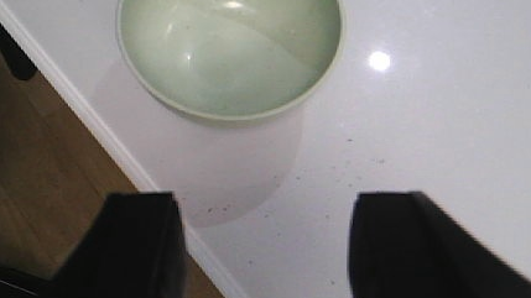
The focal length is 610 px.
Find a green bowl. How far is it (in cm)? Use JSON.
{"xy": [229, 26], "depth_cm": 40.1}
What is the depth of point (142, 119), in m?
0.384
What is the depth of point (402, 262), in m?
0.090
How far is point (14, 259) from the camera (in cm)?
109.7
